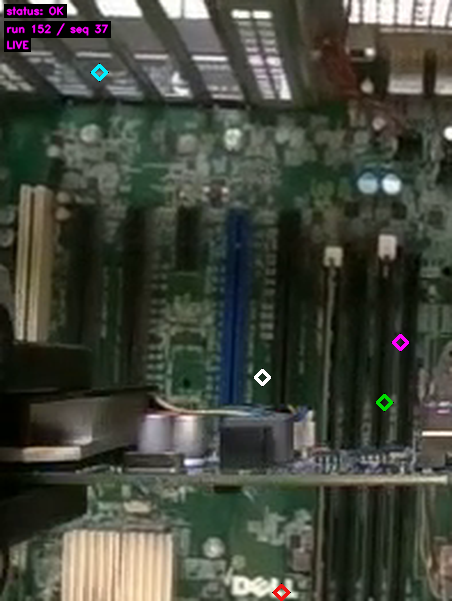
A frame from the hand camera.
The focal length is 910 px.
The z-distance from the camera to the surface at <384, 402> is 34.9 cm.
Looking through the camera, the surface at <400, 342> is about 35.0 cm away.
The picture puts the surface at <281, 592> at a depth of 35.1 cm.
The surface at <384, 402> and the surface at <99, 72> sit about 16.5 cm from each other.
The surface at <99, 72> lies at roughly 34.9 cm from the camera.
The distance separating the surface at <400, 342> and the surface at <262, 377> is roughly 5.6 cm.
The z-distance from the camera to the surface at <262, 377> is 36.0 cm.
